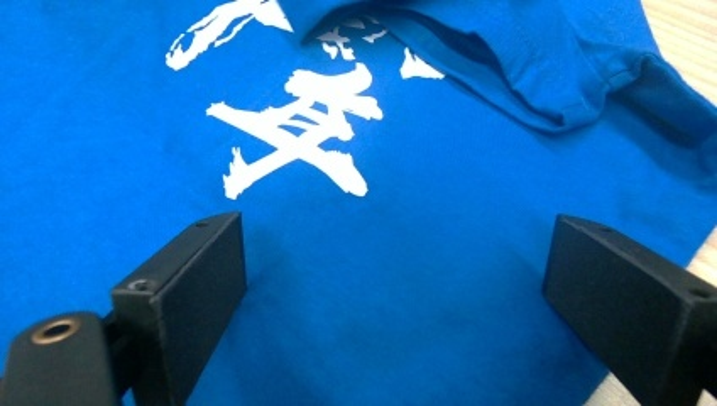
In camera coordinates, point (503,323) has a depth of 82 mm.
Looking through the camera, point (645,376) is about 60 mm away.
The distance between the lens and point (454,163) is 99 mm.
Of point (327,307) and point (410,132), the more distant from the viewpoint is point (410,132).
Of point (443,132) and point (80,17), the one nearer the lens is point (443,132).
